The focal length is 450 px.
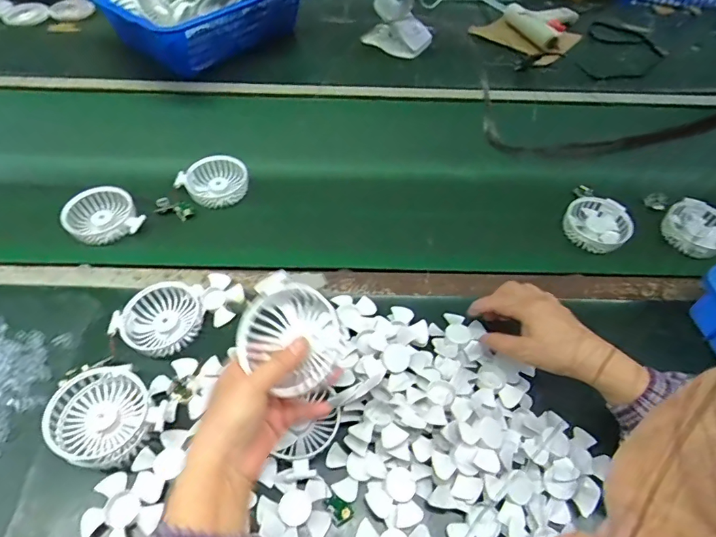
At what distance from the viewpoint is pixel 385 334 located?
526 millimetres

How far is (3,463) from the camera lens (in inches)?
18.08

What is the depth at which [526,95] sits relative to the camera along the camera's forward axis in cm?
88.8

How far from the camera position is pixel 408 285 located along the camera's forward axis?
61.2 centimetres

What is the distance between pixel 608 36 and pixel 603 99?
256 mm

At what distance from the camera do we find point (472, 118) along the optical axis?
3.121 feet

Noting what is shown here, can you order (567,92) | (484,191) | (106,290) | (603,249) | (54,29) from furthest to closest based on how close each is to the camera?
(54,29), (567,92), (484,191), (603,249), (106,290)

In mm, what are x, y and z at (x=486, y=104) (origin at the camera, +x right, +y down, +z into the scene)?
(261, -331, 904)

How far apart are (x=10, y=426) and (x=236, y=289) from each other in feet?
0.899

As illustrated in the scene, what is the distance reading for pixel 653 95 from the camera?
0.908m

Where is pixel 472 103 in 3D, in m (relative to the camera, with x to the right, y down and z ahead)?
(0.229, -0.332, 0.901)

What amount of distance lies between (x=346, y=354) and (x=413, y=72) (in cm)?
68.7

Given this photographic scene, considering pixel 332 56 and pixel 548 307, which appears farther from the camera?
pixel 332 56

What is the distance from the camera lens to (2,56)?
100.3 centimetres

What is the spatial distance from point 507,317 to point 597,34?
3.006ft

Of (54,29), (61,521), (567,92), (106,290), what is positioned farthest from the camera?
(54,29)

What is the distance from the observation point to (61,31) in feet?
3.293

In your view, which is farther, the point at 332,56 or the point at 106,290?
the point at 332,56

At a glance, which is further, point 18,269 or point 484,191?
point 484,191

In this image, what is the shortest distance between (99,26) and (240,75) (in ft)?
1.066

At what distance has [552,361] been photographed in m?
0.446

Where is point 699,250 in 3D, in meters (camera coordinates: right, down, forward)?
(0.502, -0.027, 0.658)

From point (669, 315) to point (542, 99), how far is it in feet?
1.690
